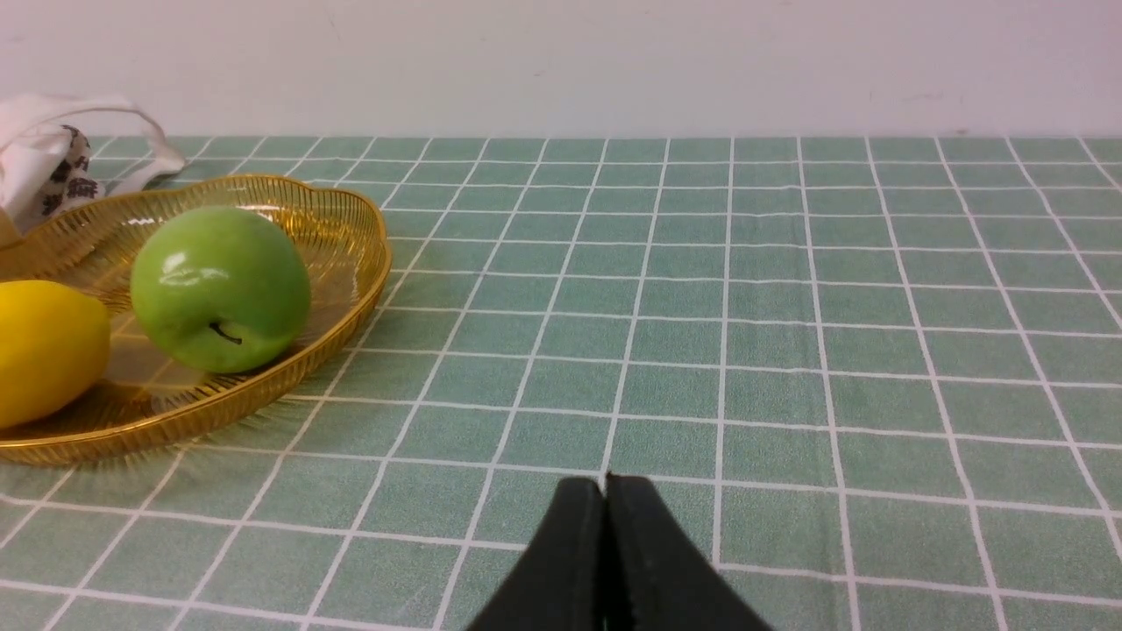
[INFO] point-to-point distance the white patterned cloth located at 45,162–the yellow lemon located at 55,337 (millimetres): 212
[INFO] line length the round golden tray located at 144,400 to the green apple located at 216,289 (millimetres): 77
